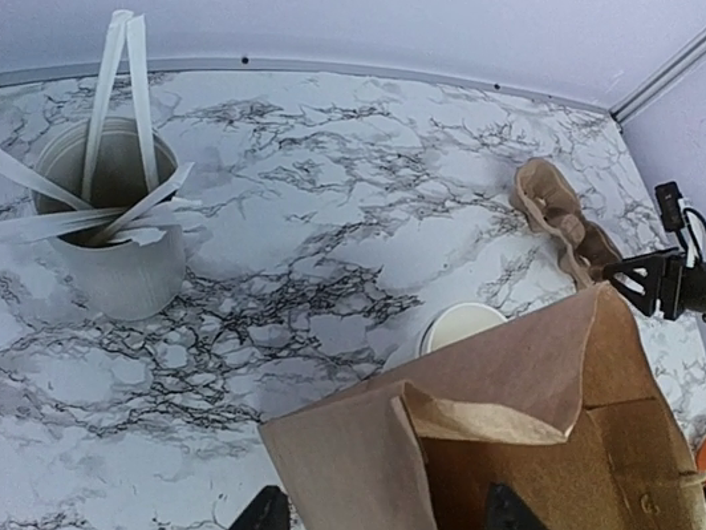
Is distance camera to the surface at [191, 44] smaller than 70 cm?
yes
Guess how far the surface at [132, 468] is from the lens. Answer in a sentence.
Measured from the camera, the surface at [132, 468] is 32.5 cm away.
Say which is nearer to the lens: the surface at [546, 316] or the surface at [98, 169]. Answer in a sentence.
In this photo, of the surface at [546, 316] and the surface at [98, 169], the one closer to the camera is the surface at [546, 316].
checking depth order, the surface at [262, 226] or the surface at [86, 509] nearer the camera? Answer in a sentence.
Between the surface at [262, 226] and the surface at [86, 509], the one that comes first in depth is the surface at [86, 509].
